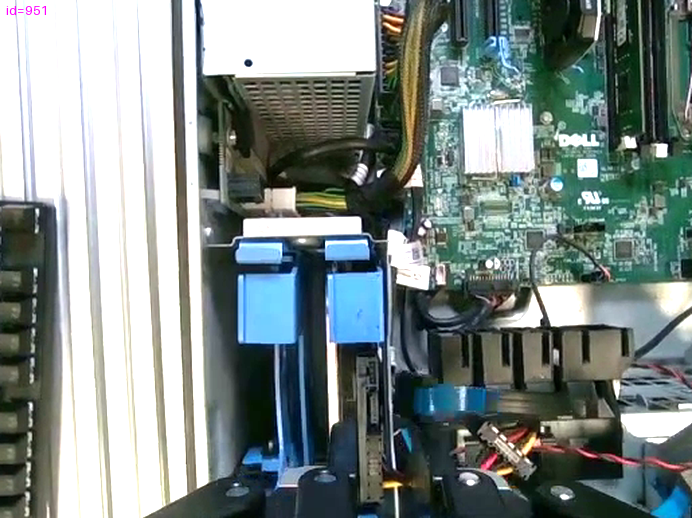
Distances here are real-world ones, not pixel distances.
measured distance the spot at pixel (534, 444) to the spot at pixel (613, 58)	9.8 inches
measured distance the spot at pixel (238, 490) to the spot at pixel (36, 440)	12.0 inches
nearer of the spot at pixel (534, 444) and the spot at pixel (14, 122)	The spot at pixel (534, 444)
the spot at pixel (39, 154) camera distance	14.1 inches
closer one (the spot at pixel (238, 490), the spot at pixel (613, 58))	The spot at pixel (238, 490)
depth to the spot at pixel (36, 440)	13.2 inches
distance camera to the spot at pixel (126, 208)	14.2 inches
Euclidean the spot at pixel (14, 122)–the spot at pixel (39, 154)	1.1 inches
